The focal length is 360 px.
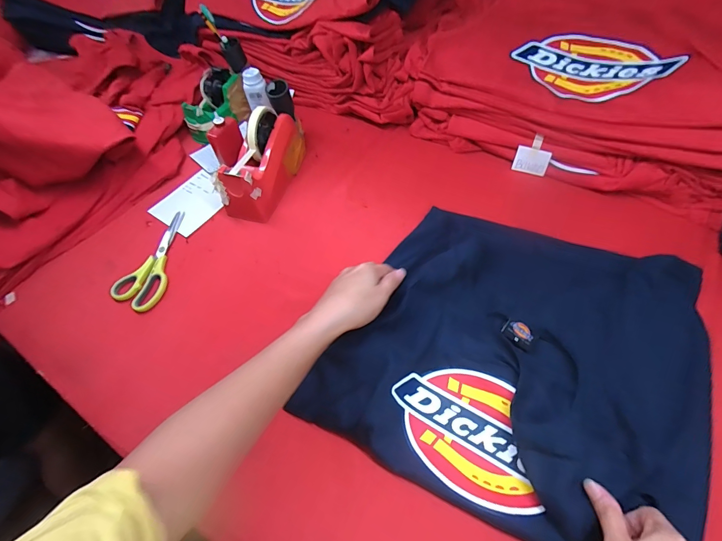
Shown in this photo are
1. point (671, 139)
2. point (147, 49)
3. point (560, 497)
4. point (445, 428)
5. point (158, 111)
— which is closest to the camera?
point (560, 497)

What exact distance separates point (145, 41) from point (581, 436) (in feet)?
3.832

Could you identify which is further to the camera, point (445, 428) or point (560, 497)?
point (445, 428)

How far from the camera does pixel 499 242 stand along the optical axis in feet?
1.716

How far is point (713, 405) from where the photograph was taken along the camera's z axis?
0.406 m

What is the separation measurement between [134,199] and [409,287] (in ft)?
1.732

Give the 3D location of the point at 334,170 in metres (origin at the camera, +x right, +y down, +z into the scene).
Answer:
(-0.048, -0.183, 0.656)

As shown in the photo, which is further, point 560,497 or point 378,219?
point 378,219

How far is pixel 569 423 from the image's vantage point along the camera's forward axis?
0.377 m

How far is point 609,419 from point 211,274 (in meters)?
0.548

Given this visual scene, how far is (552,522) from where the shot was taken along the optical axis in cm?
34.5

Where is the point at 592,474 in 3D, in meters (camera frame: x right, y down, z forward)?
(0.223, 0.196, 0.344)

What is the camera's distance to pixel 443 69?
2.004ft

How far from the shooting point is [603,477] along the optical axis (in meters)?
0.344

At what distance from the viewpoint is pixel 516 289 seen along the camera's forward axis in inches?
19.19

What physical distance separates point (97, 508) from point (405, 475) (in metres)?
0.276

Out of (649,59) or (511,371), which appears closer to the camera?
(511,371)

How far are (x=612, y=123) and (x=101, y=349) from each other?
81.0 cm

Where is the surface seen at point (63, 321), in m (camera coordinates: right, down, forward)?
(-0.440, 0.075, 0.522)

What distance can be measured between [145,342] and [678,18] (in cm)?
92.8

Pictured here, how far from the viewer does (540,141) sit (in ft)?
1.953

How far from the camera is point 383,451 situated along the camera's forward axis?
38.1 cm

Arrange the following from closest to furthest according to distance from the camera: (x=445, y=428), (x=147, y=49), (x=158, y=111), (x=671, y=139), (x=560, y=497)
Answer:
(x=560, y=497) → (x=445, y=428) → (x=671, y=139) → (x=158, y=111) → (x=147, y=49)
